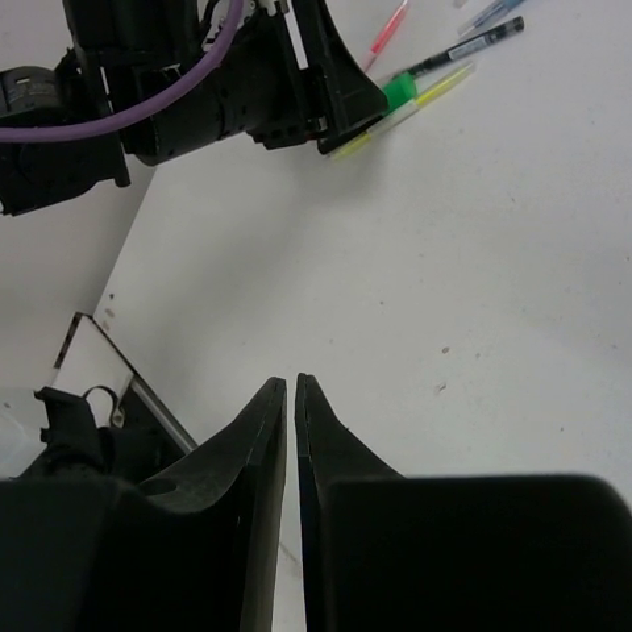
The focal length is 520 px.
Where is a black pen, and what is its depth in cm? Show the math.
Location: (502, 32)
Edge pixels: (411, 73), (523, 22)
Size in pixels = √((523 − 411)² + (73 − 22)²) = 123 px
True size ≈ 9.3 cm
Distance = focal length × true size ÷ size in pixels = 520 × 9.3 ÷ 123 = 39.3 cm
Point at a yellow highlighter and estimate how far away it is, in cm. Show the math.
Location: (394, 119)
Edge pixels: (334, 159), (474, 65)
Size in pixels = √((474 − 334)² + (159 − 65)²) = 169 px
True size ≈ 14.3 cm
Distance = focal length × true size ÷ size in pixels = 520 × 14.3 ÷ 169 = 44.0 cm
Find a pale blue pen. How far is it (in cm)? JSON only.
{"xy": [464, 29], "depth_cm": 41.7}
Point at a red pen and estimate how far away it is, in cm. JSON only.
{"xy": [394, 23], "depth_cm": 47.5}
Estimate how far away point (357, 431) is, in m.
0.409
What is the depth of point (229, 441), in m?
0.096
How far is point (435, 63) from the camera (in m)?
0.429
